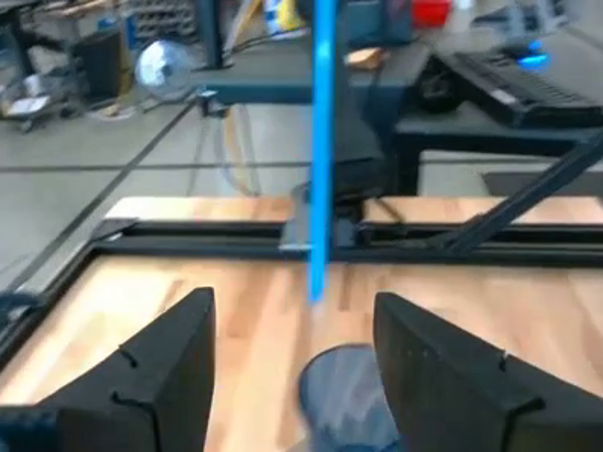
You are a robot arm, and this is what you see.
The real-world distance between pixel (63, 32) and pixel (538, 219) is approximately 424.1 centimeters.
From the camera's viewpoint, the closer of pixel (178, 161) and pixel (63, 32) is pixel (178, 161).
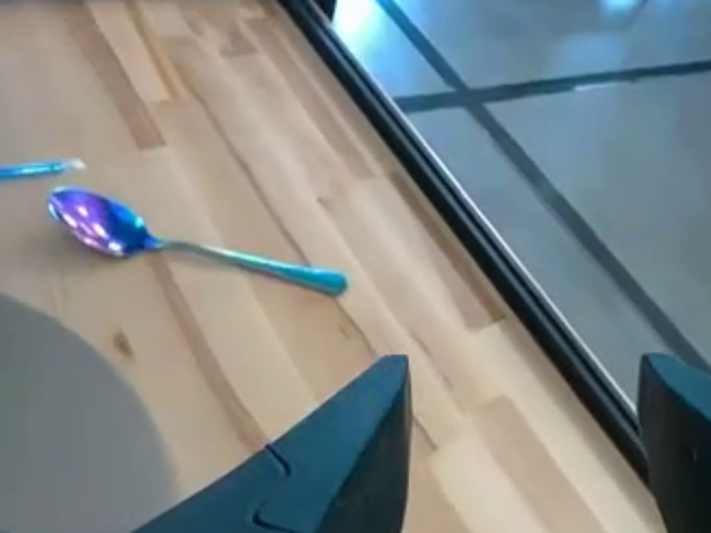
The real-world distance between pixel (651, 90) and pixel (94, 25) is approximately 243.5 centimeters.
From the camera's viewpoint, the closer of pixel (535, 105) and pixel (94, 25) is pixel (94, 25).
